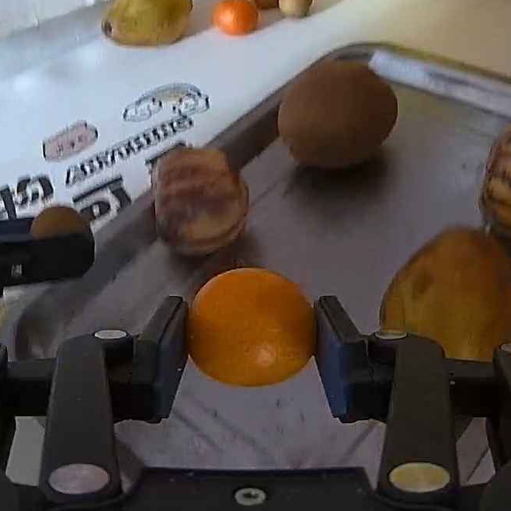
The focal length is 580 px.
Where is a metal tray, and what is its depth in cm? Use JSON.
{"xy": [341, 234], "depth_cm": 28.1}
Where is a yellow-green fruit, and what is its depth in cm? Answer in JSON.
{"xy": [151, 13], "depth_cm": 42.4}
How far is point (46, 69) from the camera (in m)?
0.46
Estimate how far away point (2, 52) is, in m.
0.45
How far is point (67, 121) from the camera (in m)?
0.40
